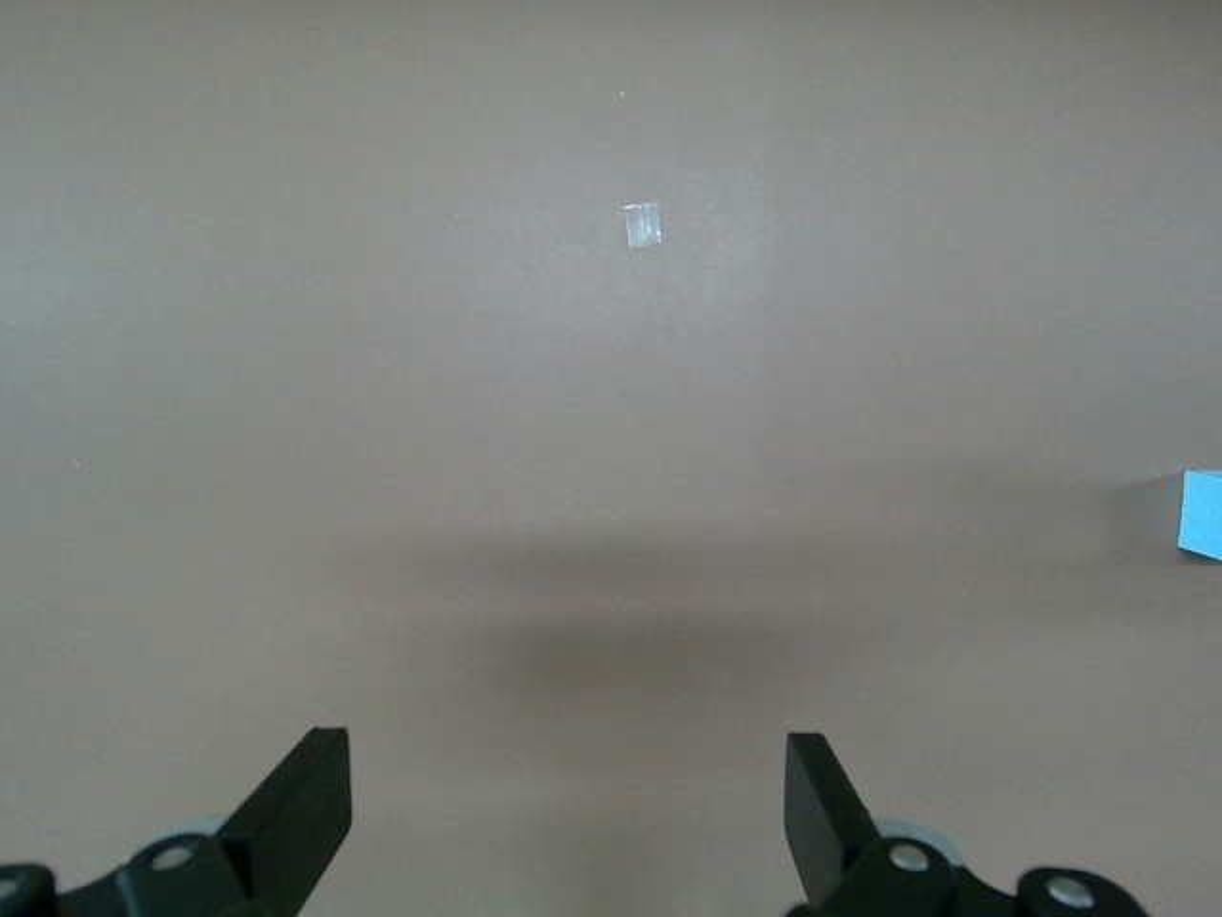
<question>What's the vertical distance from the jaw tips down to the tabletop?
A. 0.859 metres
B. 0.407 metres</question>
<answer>B. 0.407 metres</answer>
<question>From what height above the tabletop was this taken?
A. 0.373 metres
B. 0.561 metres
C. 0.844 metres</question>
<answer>B. 0.561 metres</answer>
